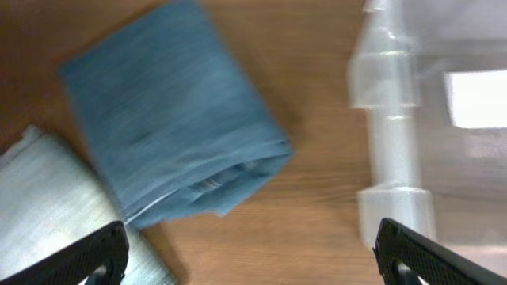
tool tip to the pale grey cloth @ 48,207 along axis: 14.9 centimetres
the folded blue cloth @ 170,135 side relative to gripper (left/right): left
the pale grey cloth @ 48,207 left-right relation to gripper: left
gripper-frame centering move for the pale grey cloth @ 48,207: left: 22.6 centimetres / down: 11.4 centimetres
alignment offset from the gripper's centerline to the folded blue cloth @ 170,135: left: 8.8 centimetres / down: 4.0 centimetres
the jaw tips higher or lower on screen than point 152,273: higher
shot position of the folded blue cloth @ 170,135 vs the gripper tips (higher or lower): higher
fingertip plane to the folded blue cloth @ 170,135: 17.6 centimetres
